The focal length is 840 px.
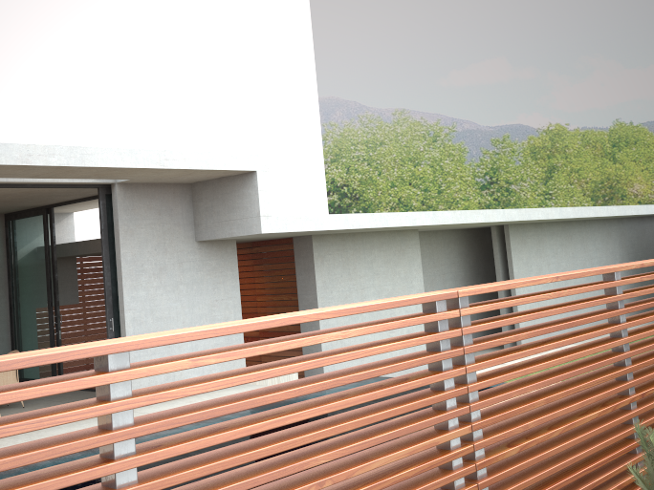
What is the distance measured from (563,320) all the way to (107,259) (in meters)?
8.63

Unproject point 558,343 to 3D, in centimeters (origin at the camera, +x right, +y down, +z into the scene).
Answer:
(122, 51, 461)

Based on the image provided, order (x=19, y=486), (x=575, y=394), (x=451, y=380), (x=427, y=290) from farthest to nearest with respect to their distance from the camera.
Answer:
(x=427, y=290), (x=575, y=394), (x=451, y=380), (x=19, y=486)

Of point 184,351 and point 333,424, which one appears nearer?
point 333,424

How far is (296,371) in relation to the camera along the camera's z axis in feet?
10.2

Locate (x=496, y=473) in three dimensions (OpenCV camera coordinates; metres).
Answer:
(0.78, 1.05, 4.07)

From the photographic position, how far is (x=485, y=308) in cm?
409

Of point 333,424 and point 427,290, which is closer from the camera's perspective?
point 333,424

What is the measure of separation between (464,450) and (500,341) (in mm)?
586

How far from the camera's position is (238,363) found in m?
13.7

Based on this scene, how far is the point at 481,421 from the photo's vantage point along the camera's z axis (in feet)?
13.1

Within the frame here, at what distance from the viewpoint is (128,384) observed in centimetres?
258

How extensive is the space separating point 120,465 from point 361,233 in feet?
45.8

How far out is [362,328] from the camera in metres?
3.40

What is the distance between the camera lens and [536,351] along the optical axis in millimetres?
4422

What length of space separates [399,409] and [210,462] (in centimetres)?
100

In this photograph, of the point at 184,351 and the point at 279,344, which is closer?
the point at 279,344

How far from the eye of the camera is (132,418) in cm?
259

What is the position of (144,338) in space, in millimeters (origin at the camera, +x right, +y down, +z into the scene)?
(-561, 288, 2598)

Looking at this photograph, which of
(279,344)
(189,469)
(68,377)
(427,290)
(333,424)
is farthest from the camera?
(427,290)

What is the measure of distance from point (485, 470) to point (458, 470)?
0.84ft

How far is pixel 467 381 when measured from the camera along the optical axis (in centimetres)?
399

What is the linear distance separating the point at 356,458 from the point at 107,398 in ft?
4.10
